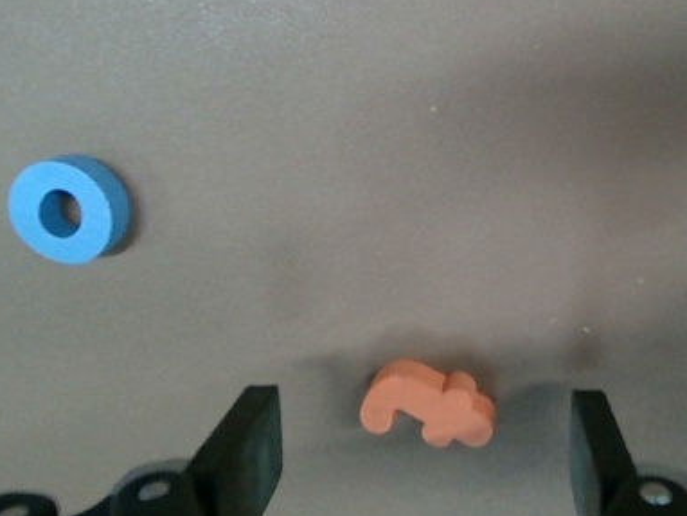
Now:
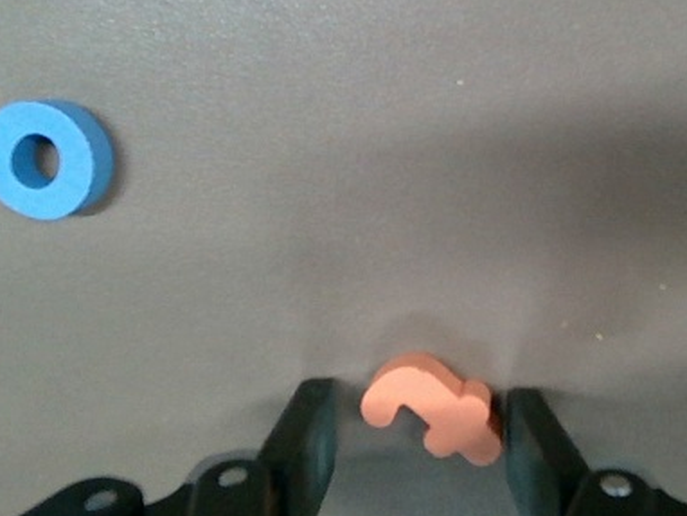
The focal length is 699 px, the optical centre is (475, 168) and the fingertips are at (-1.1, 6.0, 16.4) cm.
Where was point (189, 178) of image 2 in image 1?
[199, 215]
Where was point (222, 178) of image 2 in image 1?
[227, 213]
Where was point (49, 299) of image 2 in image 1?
[87, 331]
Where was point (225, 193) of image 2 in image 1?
[232, 226]
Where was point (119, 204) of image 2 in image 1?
[138, 243]
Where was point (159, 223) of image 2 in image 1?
[176, 258]
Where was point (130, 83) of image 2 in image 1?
[136, 133]
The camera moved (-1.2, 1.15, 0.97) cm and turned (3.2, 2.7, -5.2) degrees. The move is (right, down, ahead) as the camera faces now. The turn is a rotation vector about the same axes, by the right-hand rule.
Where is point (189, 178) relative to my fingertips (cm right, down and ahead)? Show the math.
In image 1: (199, 215)
Lens distortion: small
With the camera's turn undone = (199, 215) rotated by (-3.2, -2.7, 5.2) degrees = (154, 228)
Disparity in y = 228 - 178 = 50 px
Pixels from centre = 228 - 168 = 60 px
Depth = (focal length * move down - pixels from centre * move ahead) / disparity = (699 * 1.15 - 60 * 0.97) / 50 = (803.85 - 58.2) / 50 = 745.65 / 50 = 14.9 cm
Right of the camera = (x - centre x) * depth / focal length = (189 - 475) * 14.9 / 699 = -6.1 cm
Down from the camera = (y - centre y) * depth / focal length = (178 - 168) * 14.9 / 699 = 0.2 cm
Offset = (right, down, depth) - fingertips = (-6.1, 0.2, 14.9) - (-1.1, 6.0, 16.4) = (-5.0, -5.8, -1.5) cm
Is that point where the fingertips would close? no
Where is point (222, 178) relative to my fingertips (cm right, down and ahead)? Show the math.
In image 1: (227, 213)
Lens distortion: small
With the camera's turn undone = (227, 213) rotated by (-3.2, -2.7, 5.2) degrees = (183, 229)
Disparity in y = 229 - 178 = 51 px
Pixels from centre = 229 - 168 = 61 px
Depth = (focal length * move down - pixels from centre * move ahead) / disparity = (699 * 1.15 - 61 * 0.97) / 51 = (803.85 - 59.17) / 51 = 744.68 / 51 = 14.6 cm
Right of the camera = (x - centre x) * depth / focal length = (222 - 475) * 14.6 / 699 = -5.3 cm
Down from the camera = (y - centre y) * depth / focal length = (178 - 168) * 14.6 / 699 = 0.2 cm
Offset = (right, down, depth) - fingertips = (-5.3, 0.2, 14.6) - (-1.1, 6.0, 16.4) = (-4.2, -5.8, -1.8) cm
Is that point where the fingertips would close? no
